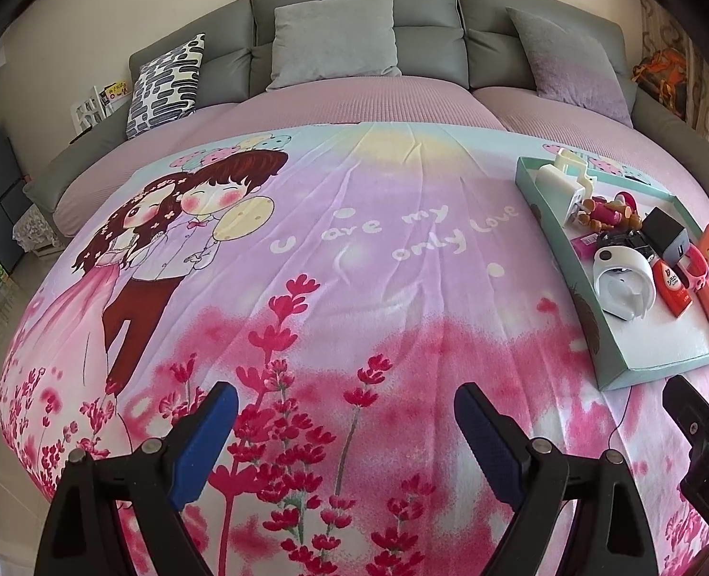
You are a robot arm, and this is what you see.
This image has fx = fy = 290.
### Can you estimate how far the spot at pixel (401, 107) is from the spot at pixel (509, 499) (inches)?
23.0 in.

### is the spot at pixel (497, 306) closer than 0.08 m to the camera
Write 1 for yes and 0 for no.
0

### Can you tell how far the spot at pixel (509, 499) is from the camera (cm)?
5.8 cm.

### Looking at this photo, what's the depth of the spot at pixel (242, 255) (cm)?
23.0 cm.

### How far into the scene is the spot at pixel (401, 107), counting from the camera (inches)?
18.9 in.

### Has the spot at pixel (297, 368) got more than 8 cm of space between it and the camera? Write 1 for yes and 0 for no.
1

